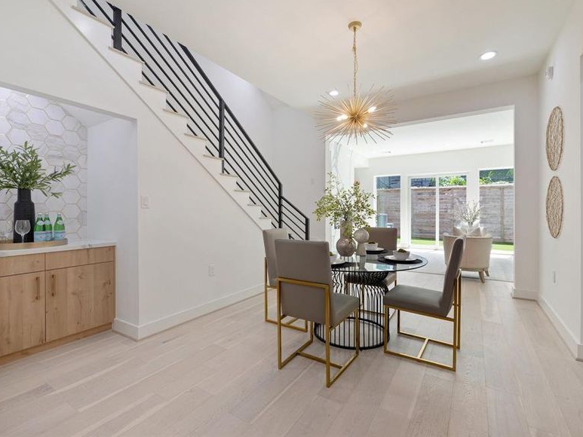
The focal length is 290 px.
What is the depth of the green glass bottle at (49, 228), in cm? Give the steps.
Edge pixels: (47, 213), (49, 240)
Actual span ≈ 24.4 cm
Apparent span = √((49 − 47)² + (240 − 213)²) = 27 px
Depth = focal length × actual span / apparent span = 290 × 24.4 / 27 = 262.1 cm
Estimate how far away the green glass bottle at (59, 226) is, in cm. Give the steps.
Edge pixels: (58, 213), (59, 240)
Actual span ≈ 24.9 cm
Apparent span = √((59 − 58)² + (240 − 213)²) = 27 px
Depth = focal length × actual span / apparent span = 290 × 24.9 / 27 = 267.4 cm
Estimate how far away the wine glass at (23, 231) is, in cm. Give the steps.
Edge pixels: (22, 219), (22, 242)
Actual span ≈ 19.4 cm
Apparent span = 242 − 219 = 23 px
Depth = focal length × actual span / apparent span = 290 × 19.4 / 23 = 244.6 cm
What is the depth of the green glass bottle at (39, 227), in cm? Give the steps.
Edge pixels: (39, 213), (39, 241)
Actual span ≈ 24.9 cm
Apparent span = 241 − 213 = 28 px
Depth = focal length × actual span / apparent span = 290 × 24.9 / 28 = 257.9 cm
